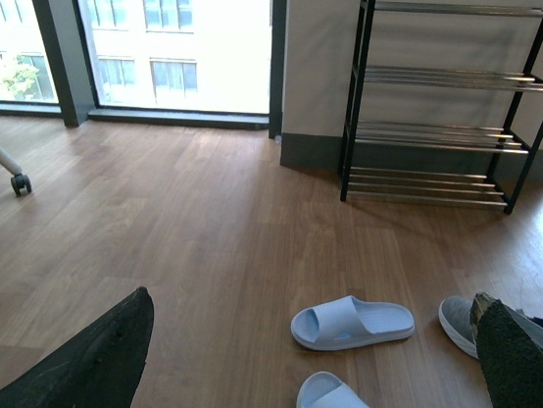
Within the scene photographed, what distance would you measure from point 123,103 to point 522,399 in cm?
217.5

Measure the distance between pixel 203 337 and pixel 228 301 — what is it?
0.099m

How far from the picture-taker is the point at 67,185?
4.036 feet

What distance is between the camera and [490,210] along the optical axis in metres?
1.094

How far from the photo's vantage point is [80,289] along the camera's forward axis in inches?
32.04

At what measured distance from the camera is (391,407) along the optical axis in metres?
0.598

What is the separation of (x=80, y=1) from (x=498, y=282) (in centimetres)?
184.8

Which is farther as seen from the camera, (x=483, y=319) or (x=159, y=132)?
(x=159, y=132)

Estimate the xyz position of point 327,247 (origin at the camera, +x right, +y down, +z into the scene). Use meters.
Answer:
(0.136, 0.106, 0.943)

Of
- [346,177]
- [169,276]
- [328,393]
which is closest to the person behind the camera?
[328,393]

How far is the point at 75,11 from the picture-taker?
1.667 meters

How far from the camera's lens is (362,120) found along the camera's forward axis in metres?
1.233

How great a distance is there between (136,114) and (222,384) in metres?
1.460

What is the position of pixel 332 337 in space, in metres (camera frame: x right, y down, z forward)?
(0.108, 0.236, 0.678)

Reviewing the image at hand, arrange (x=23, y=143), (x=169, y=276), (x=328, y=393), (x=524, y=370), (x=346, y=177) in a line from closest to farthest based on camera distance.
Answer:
(x=524, y=370), (x=328, y=393), (x=169, y=276), (x=346, y=177), (x=23, y=143)

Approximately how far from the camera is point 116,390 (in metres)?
0.080

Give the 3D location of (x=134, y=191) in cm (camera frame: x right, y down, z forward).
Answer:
(-41.8, -3.7, 119.7)

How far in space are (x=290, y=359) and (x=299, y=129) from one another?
809mm

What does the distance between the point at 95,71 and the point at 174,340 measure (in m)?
1.554

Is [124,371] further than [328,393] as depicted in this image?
No

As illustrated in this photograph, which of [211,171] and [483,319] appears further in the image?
[211,171]

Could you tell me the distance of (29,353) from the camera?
2.210 feet

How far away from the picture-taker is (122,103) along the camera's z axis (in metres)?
2.020
